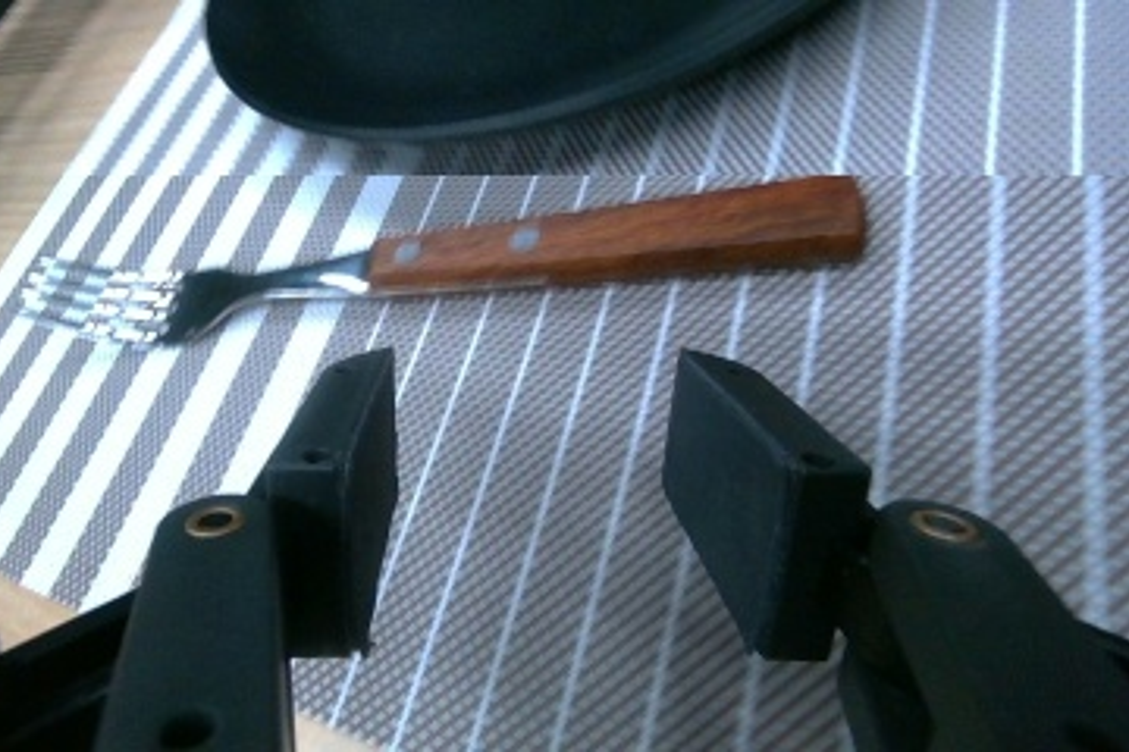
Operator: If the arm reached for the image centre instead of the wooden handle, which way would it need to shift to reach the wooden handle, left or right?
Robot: right
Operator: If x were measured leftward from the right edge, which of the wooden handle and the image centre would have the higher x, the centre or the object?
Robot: the centre
